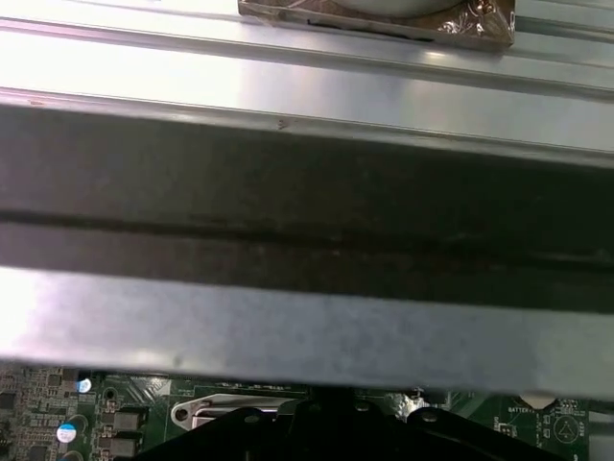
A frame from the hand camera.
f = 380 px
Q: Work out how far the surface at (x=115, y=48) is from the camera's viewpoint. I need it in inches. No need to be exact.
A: That's 8 inches.
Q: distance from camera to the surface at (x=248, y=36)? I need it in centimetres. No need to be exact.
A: About 22 centimetres.
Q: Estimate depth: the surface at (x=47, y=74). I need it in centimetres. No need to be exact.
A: Depth: 21 centimetres.
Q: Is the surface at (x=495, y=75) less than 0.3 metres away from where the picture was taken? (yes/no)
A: yes
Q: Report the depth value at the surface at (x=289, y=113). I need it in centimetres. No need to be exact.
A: Depth: 22 centimetres.
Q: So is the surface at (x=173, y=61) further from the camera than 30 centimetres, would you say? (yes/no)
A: no
